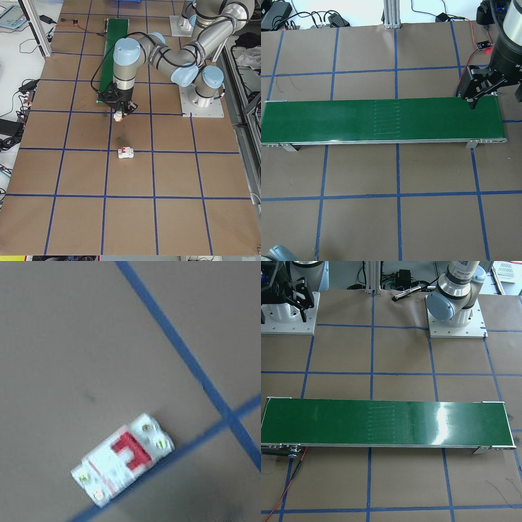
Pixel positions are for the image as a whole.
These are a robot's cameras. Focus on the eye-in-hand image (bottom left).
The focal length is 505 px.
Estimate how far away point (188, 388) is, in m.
0.447
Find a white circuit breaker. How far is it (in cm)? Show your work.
Location: (122, 458)
Endpoints: (83, 489), (162, 426)
Size in pixels = sqrt((162 - 83)^2 + (489 - 426)^2) = 101 px
Real size: about 8.0 cm
Depth = focal length * real size / size in pixels = 505 * 8.0 / 101 = 40.0 cm
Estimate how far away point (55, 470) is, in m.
0.447
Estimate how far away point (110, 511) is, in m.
0.448
